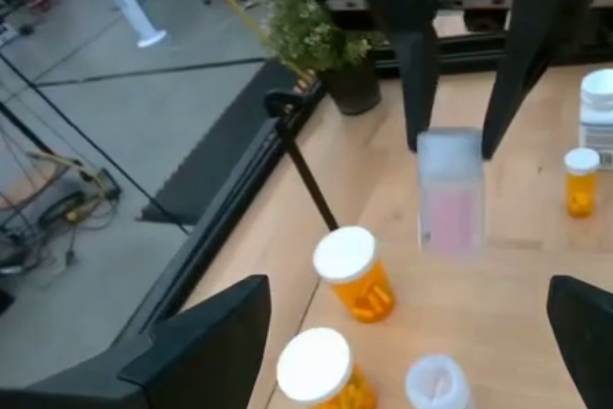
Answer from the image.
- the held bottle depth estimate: 8.3 inches
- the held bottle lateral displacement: 1.2 inches right
